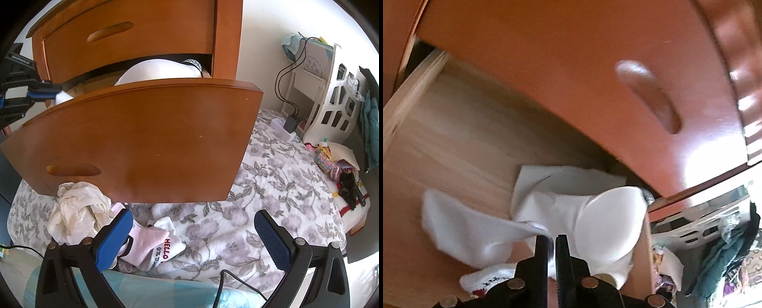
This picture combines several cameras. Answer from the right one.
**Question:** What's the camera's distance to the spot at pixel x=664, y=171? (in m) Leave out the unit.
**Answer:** 0.252

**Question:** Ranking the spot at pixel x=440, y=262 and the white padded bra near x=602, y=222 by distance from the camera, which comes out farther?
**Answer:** white padded bra near x=602, y=222

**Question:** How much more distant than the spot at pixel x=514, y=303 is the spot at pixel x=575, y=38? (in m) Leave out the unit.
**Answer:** 0.069

